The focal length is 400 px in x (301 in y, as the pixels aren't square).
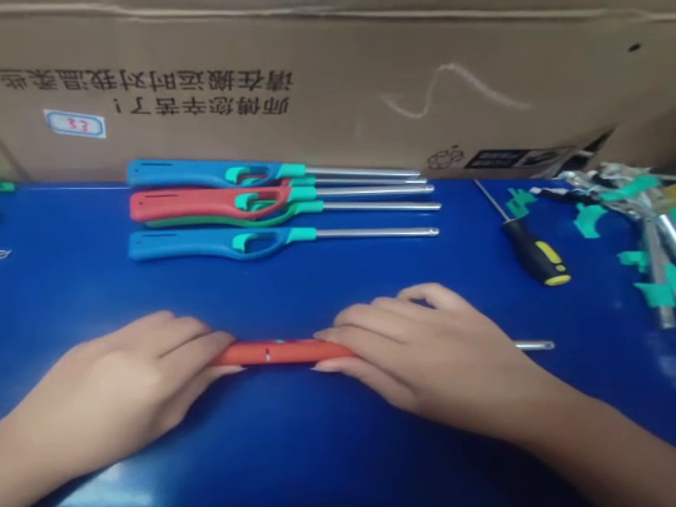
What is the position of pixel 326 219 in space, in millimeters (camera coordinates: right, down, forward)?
(-13, -39, 371)

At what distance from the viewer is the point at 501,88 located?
1.130 ft

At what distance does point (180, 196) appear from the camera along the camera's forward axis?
0.319 metres

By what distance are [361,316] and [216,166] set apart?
0.703 feet

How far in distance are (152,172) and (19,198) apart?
133 millimetres

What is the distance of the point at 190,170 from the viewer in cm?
33.7

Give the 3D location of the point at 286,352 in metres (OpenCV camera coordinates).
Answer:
(-0.032, 0.082, 0.245)

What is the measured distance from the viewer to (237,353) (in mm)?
233

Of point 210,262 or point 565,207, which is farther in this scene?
point 565,207

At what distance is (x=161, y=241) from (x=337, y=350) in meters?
0.179

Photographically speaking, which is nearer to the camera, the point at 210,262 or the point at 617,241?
the point at 210,262

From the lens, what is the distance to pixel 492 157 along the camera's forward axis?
0.431 m

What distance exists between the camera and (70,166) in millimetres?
326

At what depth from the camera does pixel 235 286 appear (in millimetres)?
321

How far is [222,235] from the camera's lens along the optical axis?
1.076ft

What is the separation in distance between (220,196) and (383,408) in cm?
24.1

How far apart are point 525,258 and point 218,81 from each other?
1.006 feet

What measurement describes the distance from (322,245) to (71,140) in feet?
0.787

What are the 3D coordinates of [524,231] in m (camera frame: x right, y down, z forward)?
(0.151, -0.022, 0.402)

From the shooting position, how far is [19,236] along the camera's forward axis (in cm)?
29.1
